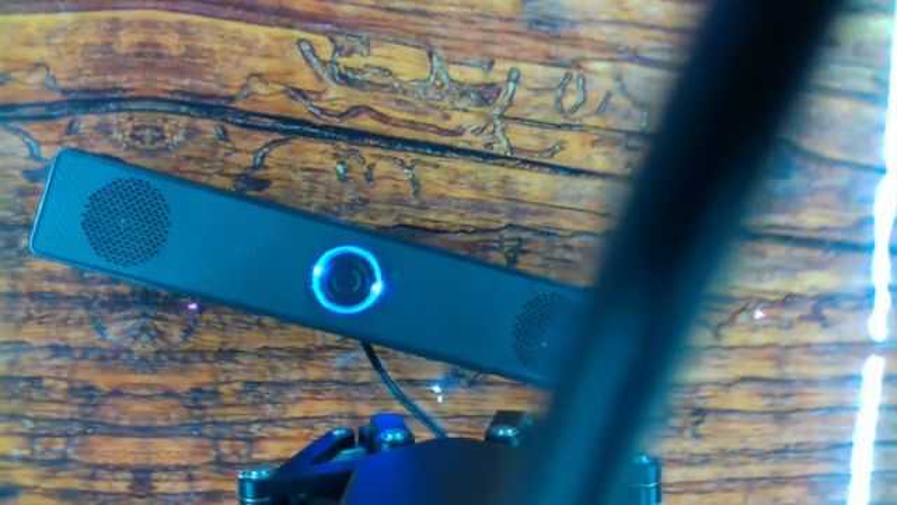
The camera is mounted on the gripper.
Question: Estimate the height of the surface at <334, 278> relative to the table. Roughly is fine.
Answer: 6 cm

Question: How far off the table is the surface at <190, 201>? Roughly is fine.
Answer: 6 cm

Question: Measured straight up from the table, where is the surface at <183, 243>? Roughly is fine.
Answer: 6 cm

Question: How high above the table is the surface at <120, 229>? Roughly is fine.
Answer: 6 cm

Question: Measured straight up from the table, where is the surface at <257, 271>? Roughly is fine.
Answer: 6 cm

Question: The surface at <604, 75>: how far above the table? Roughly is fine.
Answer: 0 cm

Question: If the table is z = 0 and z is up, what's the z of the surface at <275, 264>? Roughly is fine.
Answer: 6 cm

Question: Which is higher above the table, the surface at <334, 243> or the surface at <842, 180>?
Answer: the surface at <334, 243>

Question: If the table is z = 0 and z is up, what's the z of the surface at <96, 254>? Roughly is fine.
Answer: 6 cm

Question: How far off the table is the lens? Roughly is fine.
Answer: 39 cm

